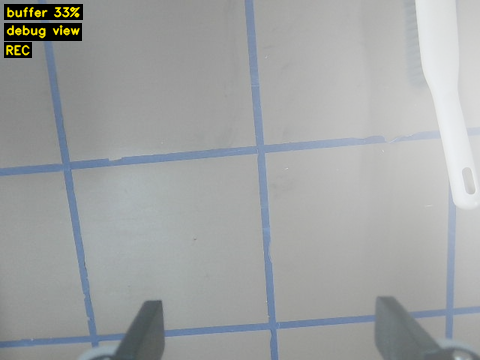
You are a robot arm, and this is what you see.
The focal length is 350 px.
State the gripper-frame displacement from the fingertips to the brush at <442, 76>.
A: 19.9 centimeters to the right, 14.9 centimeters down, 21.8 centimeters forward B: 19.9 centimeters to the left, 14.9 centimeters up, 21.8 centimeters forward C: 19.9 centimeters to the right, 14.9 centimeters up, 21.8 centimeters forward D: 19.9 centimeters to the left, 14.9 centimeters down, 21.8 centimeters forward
C
